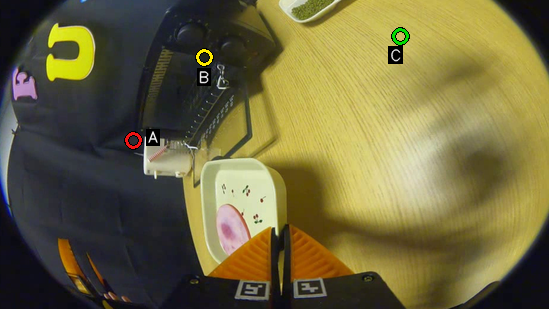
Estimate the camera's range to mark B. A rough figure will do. about 9 inches
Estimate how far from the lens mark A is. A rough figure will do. about 30 inches
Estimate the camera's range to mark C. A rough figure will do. about 5 inches
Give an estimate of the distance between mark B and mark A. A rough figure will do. about 32 inches
